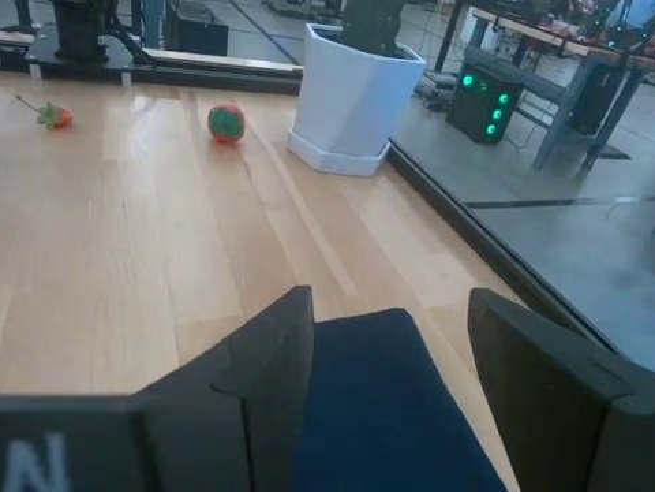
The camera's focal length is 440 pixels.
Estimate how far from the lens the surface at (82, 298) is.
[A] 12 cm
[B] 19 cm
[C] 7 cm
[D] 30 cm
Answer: D
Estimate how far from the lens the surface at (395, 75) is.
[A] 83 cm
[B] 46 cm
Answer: B
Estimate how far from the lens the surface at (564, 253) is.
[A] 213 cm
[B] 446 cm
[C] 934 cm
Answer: A
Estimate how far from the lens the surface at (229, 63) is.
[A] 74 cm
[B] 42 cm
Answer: A
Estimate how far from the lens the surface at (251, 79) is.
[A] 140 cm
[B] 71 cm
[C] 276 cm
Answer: B
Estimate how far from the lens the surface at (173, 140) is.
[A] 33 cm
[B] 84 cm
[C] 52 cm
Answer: C
